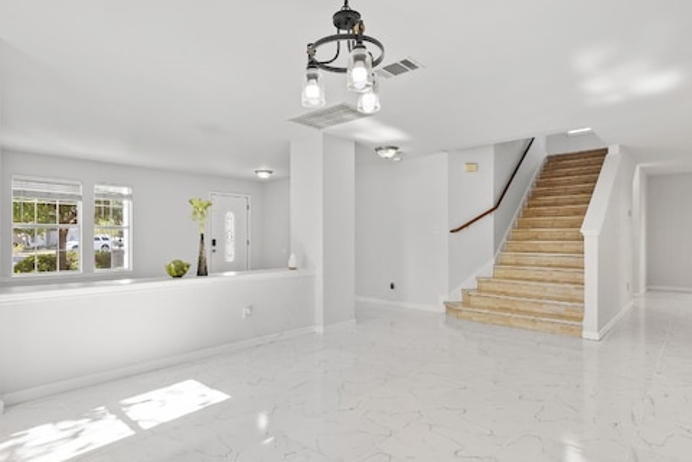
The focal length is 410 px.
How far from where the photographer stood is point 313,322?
5.25 meters

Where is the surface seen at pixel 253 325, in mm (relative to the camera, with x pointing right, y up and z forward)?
(-1035, -1048, 4545)

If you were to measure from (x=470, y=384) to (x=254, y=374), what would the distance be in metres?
1.82

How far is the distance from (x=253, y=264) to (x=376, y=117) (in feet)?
19.4

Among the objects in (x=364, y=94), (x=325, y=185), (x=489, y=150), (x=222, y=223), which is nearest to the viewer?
(x=364, y=94)

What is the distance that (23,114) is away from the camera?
436 centimetres

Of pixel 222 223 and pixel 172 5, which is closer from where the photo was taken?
pixel 172 5

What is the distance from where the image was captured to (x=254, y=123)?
4796mm

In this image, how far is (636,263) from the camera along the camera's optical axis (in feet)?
26.2

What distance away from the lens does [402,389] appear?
3.25 meters

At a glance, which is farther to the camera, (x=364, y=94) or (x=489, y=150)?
(x=489, y=150)

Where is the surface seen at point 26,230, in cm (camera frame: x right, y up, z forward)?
(-493, 1, 625)

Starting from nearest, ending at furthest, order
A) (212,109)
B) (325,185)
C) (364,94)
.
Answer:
1. (364,94)
2. (212,109)
3. (325,185)

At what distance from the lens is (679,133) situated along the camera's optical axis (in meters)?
5.47

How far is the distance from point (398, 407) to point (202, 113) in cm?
350

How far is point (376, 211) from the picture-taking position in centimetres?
755

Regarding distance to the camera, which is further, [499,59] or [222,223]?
[222,223]

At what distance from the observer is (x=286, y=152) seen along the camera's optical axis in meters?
6.38

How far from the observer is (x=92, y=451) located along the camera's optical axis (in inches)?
88.9

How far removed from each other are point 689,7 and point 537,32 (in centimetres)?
79

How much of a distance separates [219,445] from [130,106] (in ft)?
11.2

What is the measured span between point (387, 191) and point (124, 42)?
17.0 feet

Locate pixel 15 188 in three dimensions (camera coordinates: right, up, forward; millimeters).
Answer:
(-4986, 637, 6106)
